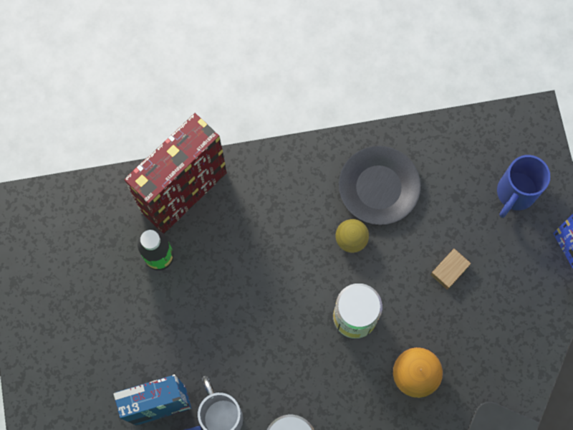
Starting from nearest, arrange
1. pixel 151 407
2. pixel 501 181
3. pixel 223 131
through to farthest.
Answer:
pixel 151 407 < pixel 501 181 < pixel 223 131

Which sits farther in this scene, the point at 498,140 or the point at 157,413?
the point at 498,140

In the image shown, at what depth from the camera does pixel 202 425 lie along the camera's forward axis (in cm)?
166.2

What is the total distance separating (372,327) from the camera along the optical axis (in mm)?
1744

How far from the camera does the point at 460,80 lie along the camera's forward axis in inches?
106.26

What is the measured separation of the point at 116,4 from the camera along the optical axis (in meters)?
2.752

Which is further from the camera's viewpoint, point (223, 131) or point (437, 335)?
point (223, 131)

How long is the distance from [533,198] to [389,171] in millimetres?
251

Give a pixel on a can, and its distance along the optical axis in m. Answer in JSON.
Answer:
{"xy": [357, 310], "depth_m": 1.710}

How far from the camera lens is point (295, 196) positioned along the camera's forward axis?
1872 millimetres

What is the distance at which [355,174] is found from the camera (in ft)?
6.147

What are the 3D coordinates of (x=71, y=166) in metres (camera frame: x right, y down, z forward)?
(-0.530, -0.119, 2.643)

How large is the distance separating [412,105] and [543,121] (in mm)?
796

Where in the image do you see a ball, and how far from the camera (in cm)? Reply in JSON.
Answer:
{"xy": [352, 236], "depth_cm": 179.6}

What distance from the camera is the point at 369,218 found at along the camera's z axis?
1.845 m

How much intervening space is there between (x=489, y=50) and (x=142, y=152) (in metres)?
0.912

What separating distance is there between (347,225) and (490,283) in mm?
268

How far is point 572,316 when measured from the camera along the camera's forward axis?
1818 mm

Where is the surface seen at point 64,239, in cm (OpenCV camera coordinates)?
(-38.4, 4.3, 185.3)
